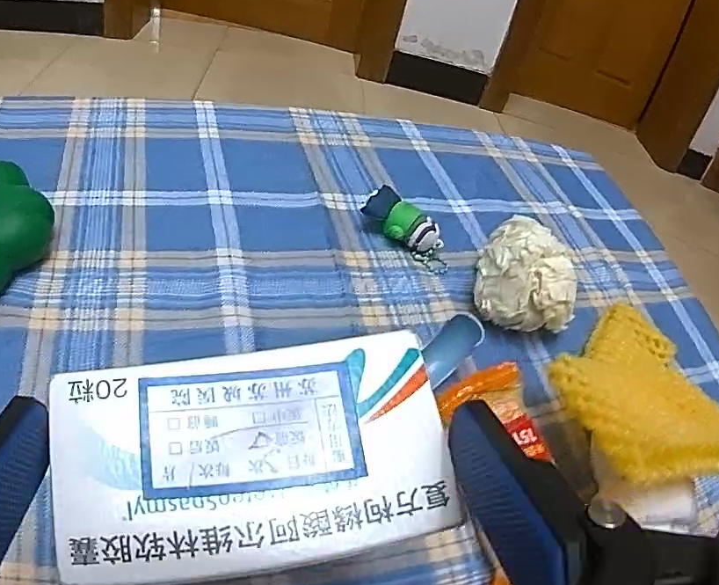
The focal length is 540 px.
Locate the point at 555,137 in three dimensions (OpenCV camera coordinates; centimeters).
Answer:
(73.8, -54.4, 183.4)

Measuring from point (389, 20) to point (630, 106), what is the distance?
48.27 inches

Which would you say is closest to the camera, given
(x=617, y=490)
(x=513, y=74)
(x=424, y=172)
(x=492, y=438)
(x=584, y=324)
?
(x=492, y=438)

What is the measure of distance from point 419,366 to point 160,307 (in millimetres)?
144

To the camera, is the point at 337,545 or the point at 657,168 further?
the point at 657,168

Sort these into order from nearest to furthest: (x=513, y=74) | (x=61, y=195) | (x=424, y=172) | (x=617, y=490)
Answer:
(x=617, y=490)
(x=61, y=195)
(x=424, y=172)
(x=513, y=74)

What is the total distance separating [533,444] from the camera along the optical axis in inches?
8.16

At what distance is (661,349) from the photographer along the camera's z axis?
282 millimetres

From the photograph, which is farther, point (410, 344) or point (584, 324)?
point (584, 324)

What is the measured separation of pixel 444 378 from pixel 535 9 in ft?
5.718

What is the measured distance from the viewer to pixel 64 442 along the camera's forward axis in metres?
0.098

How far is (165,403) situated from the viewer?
4.27 inches

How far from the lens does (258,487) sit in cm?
10.4

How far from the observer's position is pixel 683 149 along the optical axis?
194.2 centimetres

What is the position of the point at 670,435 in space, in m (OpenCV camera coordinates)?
(0.124, 0.056, 0.182)

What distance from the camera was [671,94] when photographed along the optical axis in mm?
1930

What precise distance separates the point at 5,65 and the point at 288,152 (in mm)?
1545

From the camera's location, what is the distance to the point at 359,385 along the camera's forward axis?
0.397 feet

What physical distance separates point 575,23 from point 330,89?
3.437ft

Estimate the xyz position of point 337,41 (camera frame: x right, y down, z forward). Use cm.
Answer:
(-5.6, -91.4, 183.3)

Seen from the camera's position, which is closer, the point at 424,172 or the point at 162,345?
the point at 162,345

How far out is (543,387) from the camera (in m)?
0.258

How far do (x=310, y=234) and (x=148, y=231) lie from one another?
8.6cm
